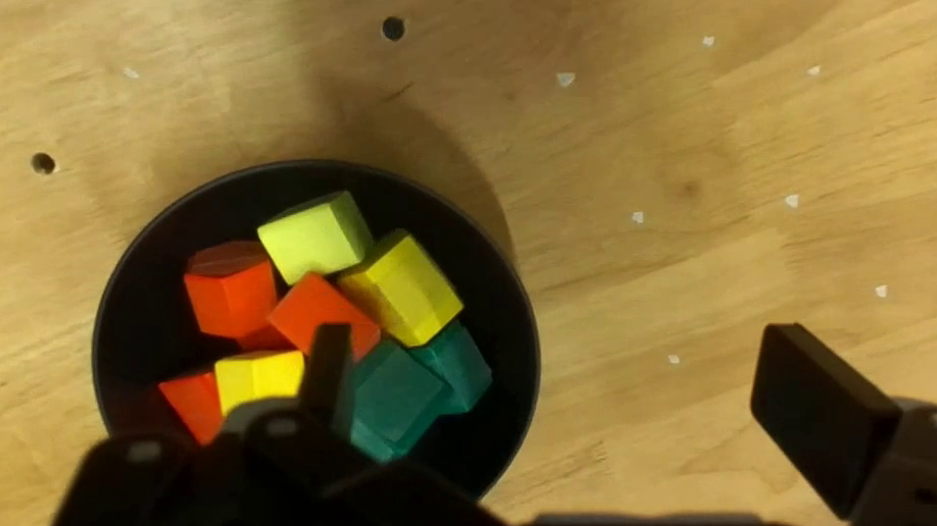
Q1. If this image were split down the middle into two tiles, which tile would hold the lime-green block at (317, 240), right or left?
A1. Left

Q2. If a grasp were aimed at the exact centre of this view, on which side of the gripper would the lime-green block at (317, 240) be, left or right?
A2. Left

